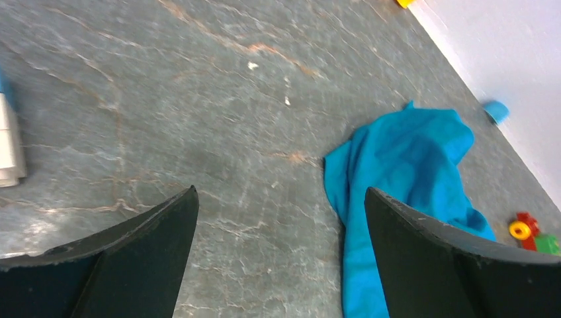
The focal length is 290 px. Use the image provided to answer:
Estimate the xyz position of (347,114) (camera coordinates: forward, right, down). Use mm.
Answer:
(328, 72, -52)

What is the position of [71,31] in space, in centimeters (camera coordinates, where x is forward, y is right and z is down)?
(19.0, -14.4, -8.6)

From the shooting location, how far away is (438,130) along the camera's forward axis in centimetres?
27.6

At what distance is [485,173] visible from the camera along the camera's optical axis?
504 millimetres

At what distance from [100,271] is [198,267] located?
0.144m

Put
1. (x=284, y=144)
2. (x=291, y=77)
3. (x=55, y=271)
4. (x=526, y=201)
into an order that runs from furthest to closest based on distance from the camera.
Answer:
(x=526, y=201) > (x=291, y=77) > (x=284, y=144) > (x=55, y=271)

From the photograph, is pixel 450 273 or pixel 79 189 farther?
pixel 79 189

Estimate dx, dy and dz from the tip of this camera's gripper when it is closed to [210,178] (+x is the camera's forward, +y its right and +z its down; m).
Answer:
(0.073, -0.057, -0.004)

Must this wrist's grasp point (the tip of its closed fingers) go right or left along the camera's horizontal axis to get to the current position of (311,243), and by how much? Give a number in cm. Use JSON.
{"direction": "right", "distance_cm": 2.6}

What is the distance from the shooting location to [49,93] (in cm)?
17.6

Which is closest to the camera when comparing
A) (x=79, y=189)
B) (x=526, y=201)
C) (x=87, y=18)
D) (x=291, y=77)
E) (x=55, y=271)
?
(x=55, y=271)

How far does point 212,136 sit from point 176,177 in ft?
0.146

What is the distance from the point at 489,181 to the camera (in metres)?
0.507

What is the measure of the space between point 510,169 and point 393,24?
1.308 ft

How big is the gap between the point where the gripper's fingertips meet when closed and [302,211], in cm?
12.1

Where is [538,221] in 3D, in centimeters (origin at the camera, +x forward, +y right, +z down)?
(60.3, 53.9, 13.1)

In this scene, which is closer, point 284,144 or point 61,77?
point 61,77

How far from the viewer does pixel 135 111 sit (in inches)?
7.98

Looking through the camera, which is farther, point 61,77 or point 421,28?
point 421,28

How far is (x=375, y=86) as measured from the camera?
37.2 cm

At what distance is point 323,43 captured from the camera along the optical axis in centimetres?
33.2

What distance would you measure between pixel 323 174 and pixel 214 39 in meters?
0.162

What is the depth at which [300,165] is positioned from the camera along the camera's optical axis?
275 mm

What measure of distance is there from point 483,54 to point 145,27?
1.835ft

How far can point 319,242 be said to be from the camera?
26.8 cm

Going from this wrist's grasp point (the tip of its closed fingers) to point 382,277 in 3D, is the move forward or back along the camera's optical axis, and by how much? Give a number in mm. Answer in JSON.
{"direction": "back", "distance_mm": 24}

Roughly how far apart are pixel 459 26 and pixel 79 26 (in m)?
0.554
